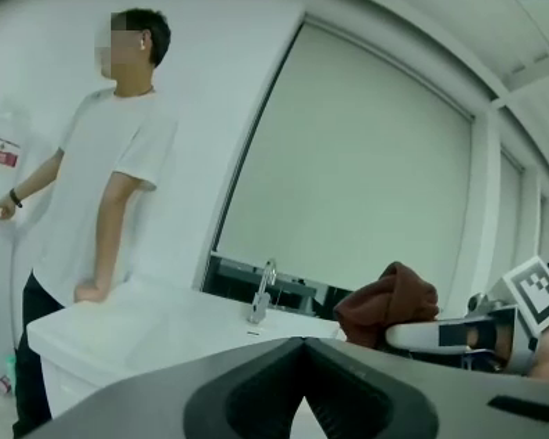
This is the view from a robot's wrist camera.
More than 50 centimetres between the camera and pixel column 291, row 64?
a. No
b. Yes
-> b.
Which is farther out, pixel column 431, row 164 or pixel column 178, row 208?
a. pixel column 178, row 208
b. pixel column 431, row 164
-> b.
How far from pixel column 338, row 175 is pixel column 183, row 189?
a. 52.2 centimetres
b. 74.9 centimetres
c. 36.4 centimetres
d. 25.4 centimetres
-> b.
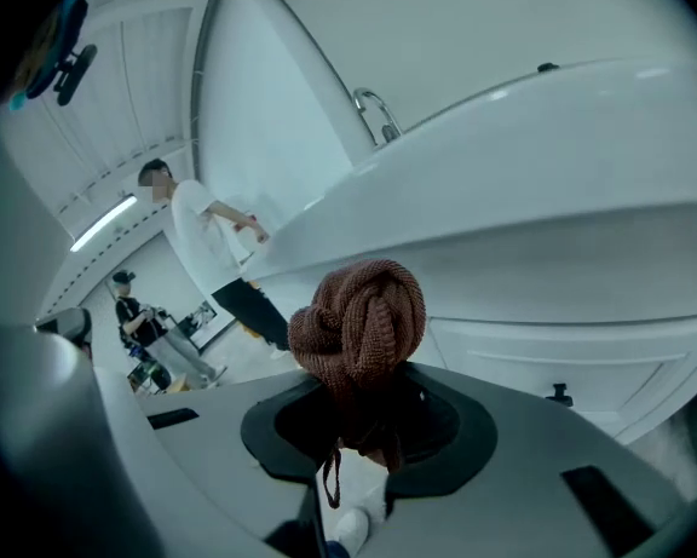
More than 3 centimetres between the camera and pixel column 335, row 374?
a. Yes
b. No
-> a.
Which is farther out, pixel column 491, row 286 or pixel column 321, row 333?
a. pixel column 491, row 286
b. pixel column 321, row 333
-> a.
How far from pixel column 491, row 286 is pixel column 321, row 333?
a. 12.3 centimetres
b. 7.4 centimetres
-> a.
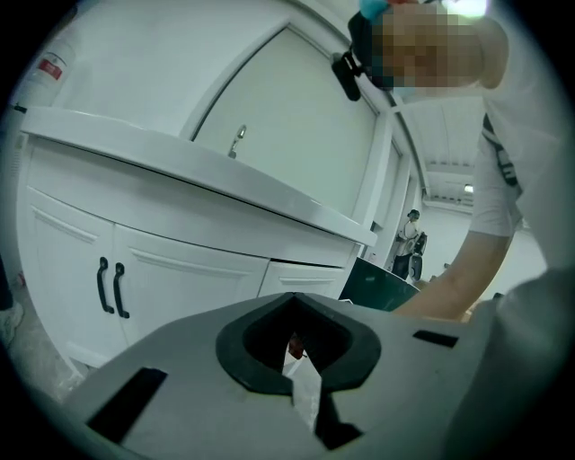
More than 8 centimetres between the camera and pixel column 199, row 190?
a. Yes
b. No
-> a.
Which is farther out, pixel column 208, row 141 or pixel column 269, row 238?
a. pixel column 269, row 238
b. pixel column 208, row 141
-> b.
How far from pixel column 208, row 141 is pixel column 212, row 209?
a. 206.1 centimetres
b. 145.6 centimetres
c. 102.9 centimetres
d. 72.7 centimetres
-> d.
